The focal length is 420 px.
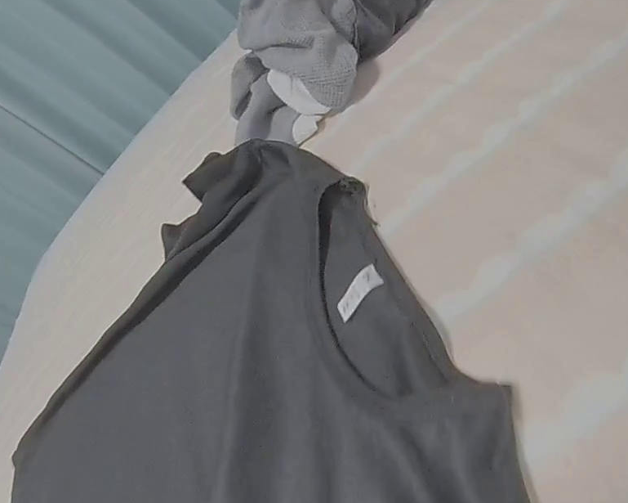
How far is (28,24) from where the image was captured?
1252 mm

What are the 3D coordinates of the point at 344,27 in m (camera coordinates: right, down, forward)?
(0.029, -0.214, 0.392)

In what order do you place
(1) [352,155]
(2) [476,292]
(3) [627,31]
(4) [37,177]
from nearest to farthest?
(2) [476,292], (3) [627,31], (1) [352,155], (4) [37,177]

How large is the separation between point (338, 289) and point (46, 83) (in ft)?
5.407

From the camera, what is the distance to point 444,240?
0.221 meters

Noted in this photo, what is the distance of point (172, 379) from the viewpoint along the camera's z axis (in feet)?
1.012

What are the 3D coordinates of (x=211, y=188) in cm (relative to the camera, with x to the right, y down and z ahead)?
(-9.2, -5.9, 38.4)

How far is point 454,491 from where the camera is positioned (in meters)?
0.136

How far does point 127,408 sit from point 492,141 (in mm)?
348

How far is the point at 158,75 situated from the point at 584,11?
1.515 meters

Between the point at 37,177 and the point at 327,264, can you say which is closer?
the point at 327,264

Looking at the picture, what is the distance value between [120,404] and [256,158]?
25.7 centimetres

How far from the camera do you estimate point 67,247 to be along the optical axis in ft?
3.564

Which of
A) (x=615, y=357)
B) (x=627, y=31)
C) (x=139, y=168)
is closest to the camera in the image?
(x=615, y=357)

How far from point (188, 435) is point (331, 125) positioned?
0.282 meters

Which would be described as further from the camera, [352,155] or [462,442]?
[352,155]

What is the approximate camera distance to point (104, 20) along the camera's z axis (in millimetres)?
1325

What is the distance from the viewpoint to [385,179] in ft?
0.934

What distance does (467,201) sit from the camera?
8.94 inches

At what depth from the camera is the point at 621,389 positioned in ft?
0.412

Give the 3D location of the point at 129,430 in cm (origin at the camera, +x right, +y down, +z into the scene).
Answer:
(-15.7, 14.5, 31.4)

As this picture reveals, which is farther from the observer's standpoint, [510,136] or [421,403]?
[510,136]

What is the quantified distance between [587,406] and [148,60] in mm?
1661
